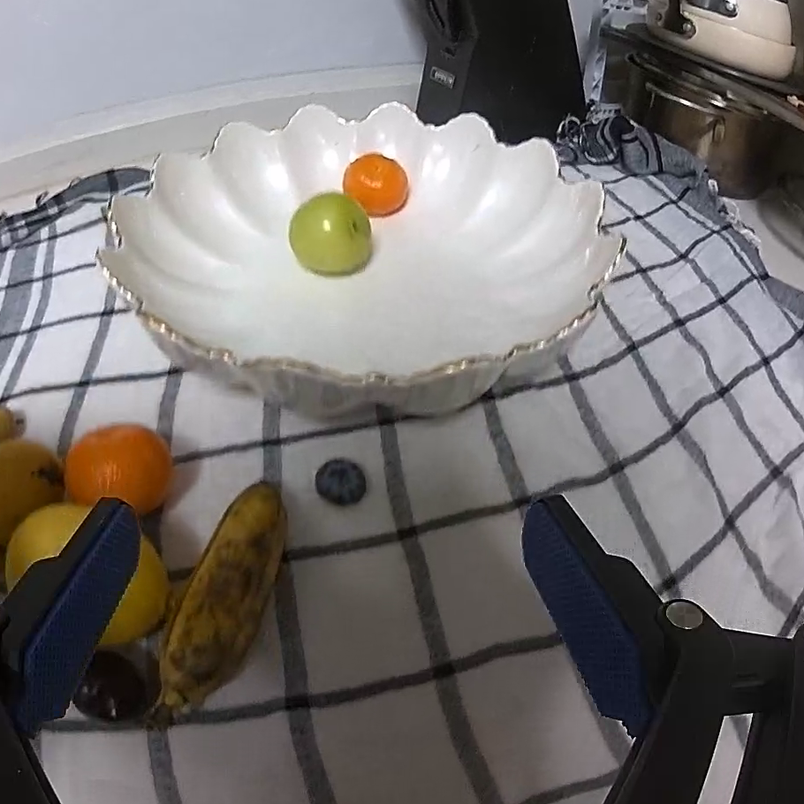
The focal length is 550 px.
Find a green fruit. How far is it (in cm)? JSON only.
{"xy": [329, 231], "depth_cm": 30.7}
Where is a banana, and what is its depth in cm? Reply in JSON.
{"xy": [212, 630], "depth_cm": 16.5}
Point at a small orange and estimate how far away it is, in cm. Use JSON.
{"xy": [124, 462], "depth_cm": 20.4}
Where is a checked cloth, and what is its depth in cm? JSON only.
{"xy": [408, 730], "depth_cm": 15.6}
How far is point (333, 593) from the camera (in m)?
0.198
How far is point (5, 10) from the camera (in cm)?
37.2
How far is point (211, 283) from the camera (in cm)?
32.8
